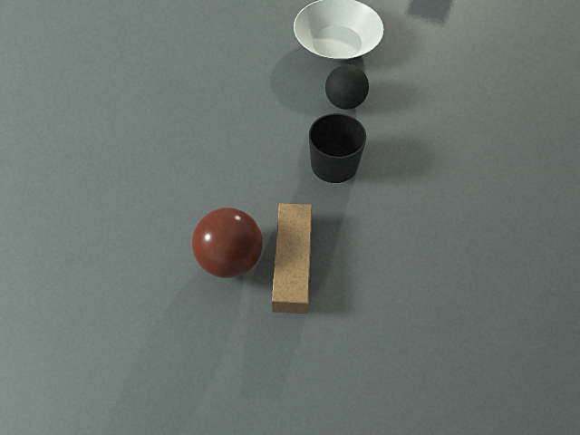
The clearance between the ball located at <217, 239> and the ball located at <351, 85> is 15.7 cm.
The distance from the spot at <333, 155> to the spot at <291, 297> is 16.0 cm.
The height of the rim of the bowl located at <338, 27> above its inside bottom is 2.0 cm.
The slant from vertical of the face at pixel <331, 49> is 90 deg.
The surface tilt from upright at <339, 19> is 46 deg.
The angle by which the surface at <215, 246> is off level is 37 deg.
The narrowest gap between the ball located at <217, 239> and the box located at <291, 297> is 1.1 cm.
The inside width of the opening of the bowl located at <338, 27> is 9.2 cm.
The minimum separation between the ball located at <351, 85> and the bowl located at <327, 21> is 1.5 cm.
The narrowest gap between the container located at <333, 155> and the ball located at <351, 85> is 3.3 cm.
